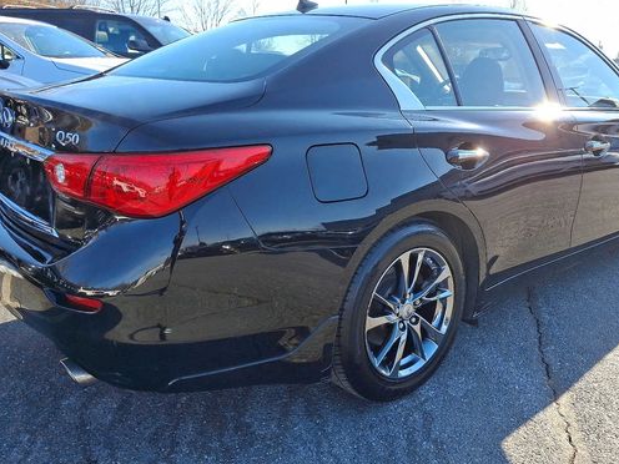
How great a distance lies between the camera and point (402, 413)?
2493mm

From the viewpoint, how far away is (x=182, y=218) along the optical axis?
184 cm

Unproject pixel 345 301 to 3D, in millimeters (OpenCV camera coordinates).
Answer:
(128, 248, 2204)

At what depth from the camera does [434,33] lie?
273cm

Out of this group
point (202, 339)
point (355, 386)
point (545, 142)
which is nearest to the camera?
point (202, 339)

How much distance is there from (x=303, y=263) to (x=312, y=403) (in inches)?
31.1

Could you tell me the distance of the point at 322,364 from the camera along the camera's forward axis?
2.24 metres

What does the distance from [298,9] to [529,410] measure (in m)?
2.22

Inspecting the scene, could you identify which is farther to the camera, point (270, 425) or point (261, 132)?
point (270, 425)

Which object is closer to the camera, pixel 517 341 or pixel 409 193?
pixel 409 193

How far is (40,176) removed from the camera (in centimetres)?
217

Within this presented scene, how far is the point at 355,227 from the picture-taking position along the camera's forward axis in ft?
7.02

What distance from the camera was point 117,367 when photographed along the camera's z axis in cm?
194

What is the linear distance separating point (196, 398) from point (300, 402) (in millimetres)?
427

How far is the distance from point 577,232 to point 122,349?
2487 mm

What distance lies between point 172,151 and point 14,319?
6.02ft

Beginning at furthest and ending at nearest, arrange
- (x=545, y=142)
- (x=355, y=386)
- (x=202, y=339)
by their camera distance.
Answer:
(x=545, y=142) > (x=355, y=386) > (x=202, y=339)

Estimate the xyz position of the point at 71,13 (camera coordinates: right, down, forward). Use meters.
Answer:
(-3.72, -3.44, 9.80)

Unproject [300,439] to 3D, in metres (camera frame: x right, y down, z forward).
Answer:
(-0.03, 0.78, 2.33)

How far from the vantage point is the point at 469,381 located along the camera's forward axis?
2.73 m

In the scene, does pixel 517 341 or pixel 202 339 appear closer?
pixel 202 339

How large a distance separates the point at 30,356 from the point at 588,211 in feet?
9.55

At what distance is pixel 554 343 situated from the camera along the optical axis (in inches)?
121
